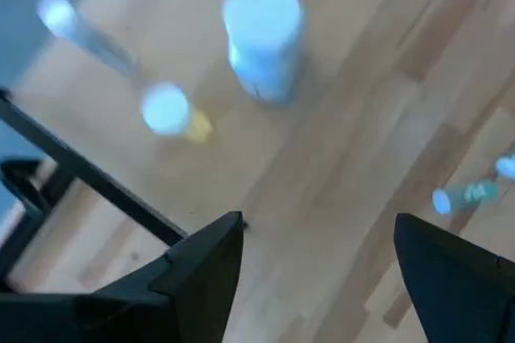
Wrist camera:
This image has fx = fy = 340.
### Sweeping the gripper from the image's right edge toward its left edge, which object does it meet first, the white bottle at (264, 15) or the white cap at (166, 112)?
the white bottle

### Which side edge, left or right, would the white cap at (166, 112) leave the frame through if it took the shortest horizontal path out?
left

